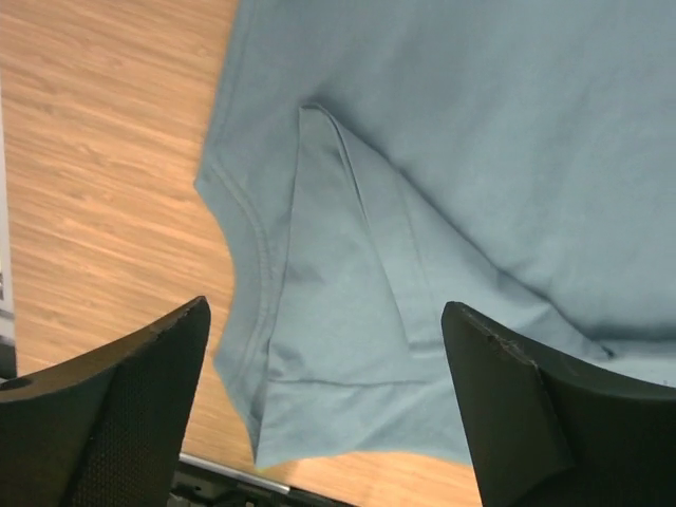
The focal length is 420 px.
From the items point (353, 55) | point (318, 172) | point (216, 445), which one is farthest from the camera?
point (216, 445)

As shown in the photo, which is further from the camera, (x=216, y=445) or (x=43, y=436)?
(x=216, y=445)

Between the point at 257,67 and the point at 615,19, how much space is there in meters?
0.183

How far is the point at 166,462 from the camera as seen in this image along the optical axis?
0.109 m

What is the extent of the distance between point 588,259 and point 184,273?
0.267m

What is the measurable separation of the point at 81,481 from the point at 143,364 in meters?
0.027

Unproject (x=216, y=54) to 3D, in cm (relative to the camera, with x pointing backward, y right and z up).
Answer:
(-22.8, -6.8, 11.2)

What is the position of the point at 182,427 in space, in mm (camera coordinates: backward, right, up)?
(-120, -46, -50)

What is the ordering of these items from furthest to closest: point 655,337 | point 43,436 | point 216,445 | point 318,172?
1. point 216,445
2. point 655,337
3. point 318,172
4. point 43,436

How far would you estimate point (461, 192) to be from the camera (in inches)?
9.70

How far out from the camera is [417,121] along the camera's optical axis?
0.760ft

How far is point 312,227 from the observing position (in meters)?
0.266

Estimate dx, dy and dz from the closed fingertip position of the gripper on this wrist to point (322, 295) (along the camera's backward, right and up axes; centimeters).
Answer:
(-13.8, -0.8, -0.9)

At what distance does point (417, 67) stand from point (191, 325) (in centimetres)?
17.6

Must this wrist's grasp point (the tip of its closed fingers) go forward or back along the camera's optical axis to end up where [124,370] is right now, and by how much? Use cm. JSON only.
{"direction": "back", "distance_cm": 6.3}

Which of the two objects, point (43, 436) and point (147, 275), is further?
point (147, 275)

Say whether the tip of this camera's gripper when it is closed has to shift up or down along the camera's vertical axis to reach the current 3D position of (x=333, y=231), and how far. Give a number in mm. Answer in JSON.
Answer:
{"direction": "up", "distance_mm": 34}

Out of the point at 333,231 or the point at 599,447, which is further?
the point at 333,231

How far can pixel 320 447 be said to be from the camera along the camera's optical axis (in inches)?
13.88

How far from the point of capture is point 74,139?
0.258 meters

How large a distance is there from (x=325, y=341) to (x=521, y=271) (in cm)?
14.2

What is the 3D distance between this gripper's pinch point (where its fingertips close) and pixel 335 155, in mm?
122

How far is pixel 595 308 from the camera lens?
0.269 meters

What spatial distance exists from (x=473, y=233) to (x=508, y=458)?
17.7cm

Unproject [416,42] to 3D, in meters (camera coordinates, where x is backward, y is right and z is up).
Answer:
(-0.215, 0.041, 0.111)

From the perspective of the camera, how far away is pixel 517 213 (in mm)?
248

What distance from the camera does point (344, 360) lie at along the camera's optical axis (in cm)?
30.9
